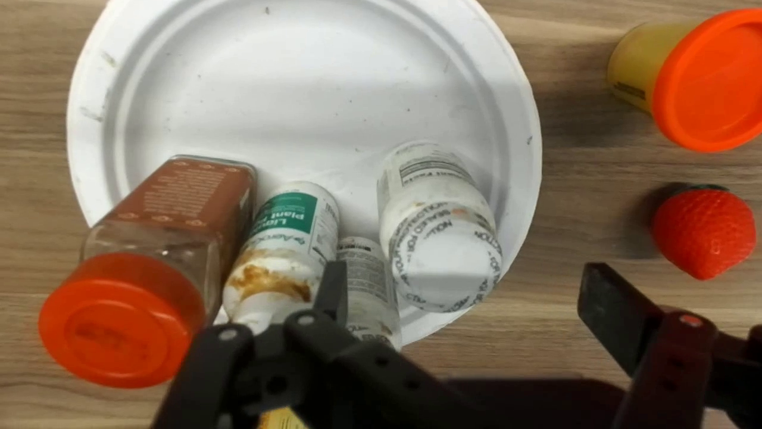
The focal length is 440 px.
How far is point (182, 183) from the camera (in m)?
0.184
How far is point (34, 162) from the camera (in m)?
0.214
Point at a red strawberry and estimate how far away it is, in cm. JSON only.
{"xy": [702, 222], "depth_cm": 21.1}
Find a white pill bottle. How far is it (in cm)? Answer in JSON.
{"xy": [440, 246], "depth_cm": 15.1}
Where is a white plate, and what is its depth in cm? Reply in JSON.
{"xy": [289, 85], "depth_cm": 20.2}
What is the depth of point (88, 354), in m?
0.133
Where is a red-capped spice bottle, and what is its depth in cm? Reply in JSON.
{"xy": [125, 311], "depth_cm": 12.7}
